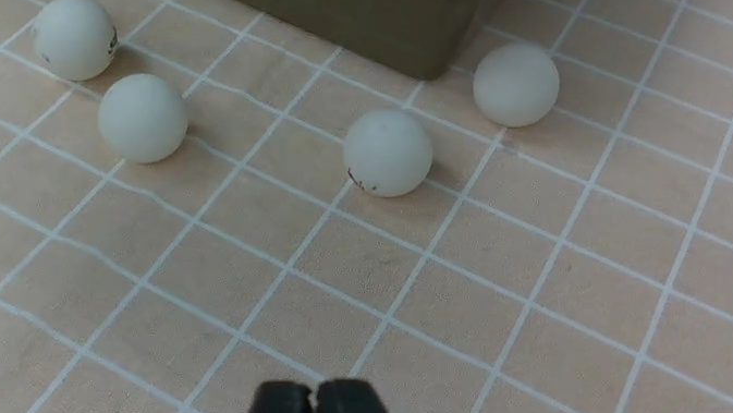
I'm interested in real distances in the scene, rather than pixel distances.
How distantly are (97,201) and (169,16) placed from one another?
0.130m

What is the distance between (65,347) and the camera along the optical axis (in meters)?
0.382

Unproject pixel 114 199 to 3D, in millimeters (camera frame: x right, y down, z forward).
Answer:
(-112, -3, 433)

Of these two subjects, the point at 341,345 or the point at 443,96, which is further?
the point at 443,96

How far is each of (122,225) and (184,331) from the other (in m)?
0.062

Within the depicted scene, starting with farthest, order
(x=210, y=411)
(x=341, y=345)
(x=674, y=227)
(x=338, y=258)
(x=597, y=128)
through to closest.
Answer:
(x=597, y=128)
(x=674, y=227)
(x=338, y=258)
(x=341, y=345)
(x=210, y=411)

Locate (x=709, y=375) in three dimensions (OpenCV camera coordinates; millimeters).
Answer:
(137, 68, 411)

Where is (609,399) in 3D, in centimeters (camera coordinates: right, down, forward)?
(9.5, 7.6, 39.8)

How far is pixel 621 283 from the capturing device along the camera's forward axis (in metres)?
0.437

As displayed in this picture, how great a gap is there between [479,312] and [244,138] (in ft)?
0.454

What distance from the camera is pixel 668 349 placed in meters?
0.417

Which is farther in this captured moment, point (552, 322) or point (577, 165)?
point (577, 165)

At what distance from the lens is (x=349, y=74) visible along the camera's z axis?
503mm

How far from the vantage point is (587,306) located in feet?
1.399

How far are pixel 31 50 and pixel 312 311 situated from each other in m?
0.207

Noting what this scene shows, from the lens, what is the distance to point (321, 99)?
48.9cm

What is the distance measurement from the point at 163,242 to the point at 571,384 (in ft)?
0.583

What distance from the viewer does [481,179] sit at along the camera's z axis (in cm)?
46.7

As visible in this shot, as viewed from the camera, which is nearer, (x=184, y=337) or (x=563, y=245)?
(x=184, y=337)

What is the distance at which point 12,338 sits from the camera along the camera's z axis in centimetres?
38.2

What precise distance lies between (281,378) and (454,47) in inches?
7.43

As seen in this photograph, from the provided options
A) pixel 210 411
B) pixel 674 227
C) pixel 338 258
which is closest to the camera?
pixel 210 411

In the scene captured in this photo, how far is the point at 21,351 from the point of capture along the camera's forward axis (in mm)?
378
